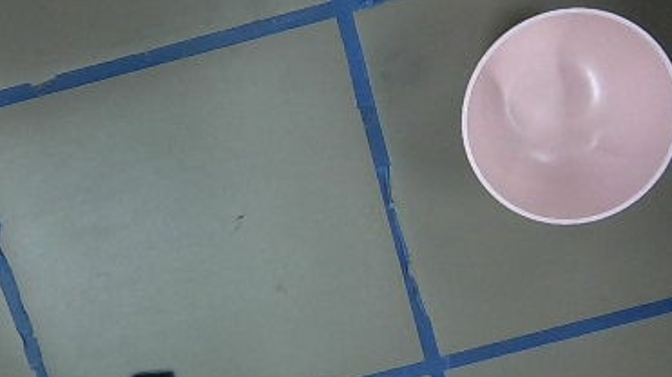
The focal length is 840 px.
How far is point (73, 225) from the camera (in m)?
0.518
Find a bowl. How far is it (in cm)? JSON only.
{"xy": [573, 109], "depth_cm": 50.7}
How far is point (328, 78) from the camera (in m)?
0.505
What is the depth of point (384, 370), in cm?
54.3
